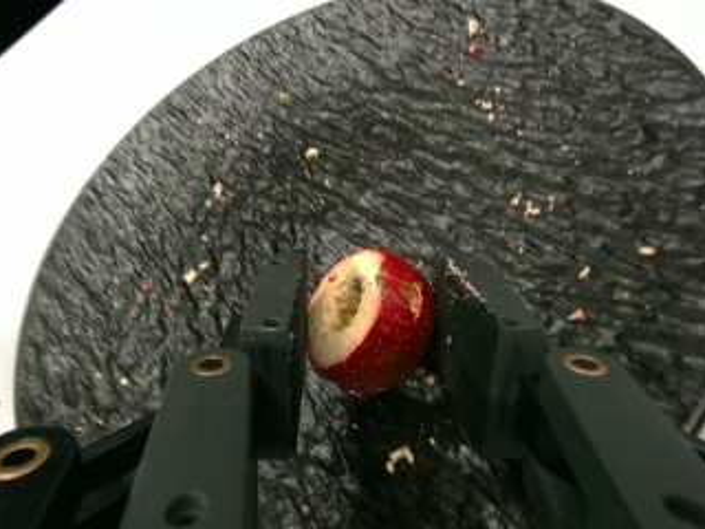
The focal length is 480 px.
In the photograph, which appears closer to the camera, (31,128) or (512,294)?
(512,294)

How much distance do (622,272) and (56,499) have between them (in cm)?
10.6

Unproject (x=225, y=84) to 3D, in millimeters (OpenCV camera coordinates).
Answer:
(-53, -75, 197)

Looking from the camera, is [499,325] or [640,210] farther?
[640,210]

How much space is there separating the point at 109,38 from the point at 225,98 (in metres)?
0.210

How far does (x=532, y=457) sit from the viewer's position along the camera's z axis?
7.1 cm

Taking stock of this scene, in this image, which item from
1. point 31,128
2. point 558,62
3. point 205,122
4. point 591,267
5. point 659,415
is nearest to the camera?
point 659,415

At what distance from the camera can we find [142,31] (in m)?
0.320

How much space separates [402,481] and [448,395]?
2.0 cm

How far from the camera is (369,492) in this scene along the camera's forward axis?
0.322ft

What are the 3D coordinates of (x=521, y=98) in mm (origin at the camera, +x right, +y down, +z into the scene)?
(49, -49, 142)

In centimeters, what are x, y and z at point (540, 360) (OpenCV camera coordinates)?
(2.8, 1.4, 7.2)

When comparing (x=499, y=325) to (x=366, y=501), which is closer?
(x=499, y=325)

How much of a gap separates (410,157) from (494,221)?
0.038m

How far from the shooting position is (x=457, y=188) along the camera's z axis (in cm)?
13.8

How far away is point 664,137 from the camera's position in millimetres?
112

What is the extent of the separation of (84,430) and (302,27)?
0.165 meters

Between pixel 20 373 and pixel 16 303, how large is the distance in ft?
0.258

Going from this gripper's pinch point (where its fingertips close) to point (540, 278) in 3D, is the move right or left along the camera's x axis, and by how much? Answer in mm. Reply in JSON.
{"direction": "right", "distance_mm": 39}

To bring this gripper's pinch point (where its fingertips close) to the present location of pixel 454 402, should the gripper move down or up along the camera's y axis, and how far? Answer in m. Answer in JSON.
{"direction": "down", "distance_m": 0.022}

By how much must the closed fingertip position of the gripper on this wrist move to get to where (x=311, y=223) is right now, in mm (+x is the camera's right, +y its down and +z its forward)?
(-18, -19, 40)

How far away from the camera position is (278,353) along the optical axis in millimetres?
72

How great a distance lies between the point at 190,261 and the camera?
0.162m

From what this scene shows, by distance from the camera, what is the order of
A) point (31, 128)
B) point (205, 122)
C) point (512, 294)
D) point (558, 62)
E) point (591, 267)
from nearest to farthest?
1. point (512, 294)
2. point (591, 267)
3. point (558, 62)
4. point (205, 122)
5. point (31, 128)

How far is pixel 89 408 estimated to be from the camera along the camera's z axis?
13.5 cm

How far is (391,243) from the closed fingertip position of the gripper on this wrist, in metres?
0.028

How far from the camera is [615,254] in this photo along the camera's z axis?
0.105 meters
